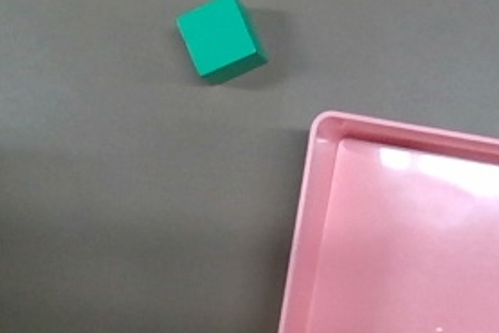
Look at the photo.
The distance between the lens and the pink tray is 0.582 m.
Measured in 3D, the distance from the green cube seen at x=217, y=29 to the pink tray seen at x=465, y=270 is 0.276 m.
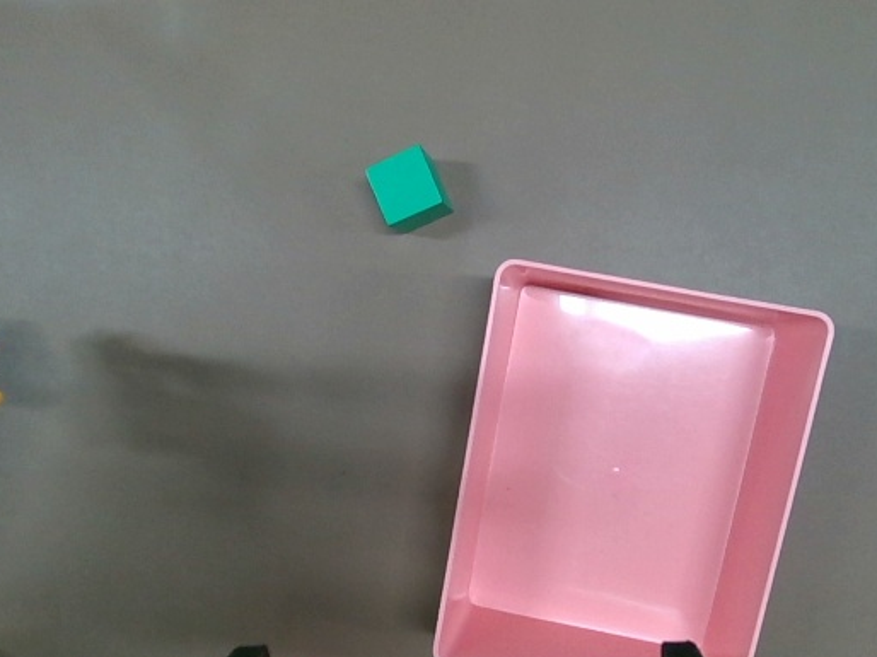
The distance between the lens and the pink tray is 0.574 m.
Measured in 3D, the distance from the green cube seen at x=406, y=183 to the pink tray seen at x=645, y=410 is 0.273 m.
